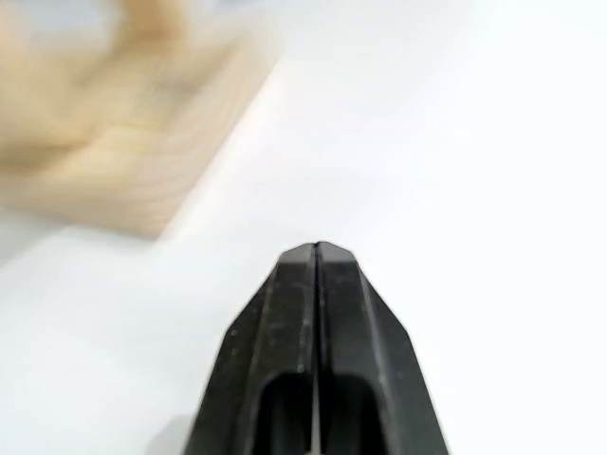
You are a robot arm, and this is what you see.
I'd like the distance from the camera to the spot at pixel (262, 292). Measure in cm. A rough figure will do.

7 centimeters.

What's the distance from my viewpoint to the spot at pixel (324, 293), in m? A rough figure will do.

Depth: 0.07 meters.

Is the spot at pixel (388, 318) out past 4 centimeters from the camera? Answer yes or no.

Yes.

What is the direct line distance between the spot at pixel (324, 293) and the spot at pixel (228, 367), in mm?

Straight line: 25 millimeters.

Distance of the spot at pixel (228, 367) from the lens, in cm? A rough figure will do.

That's 6 centimeters.

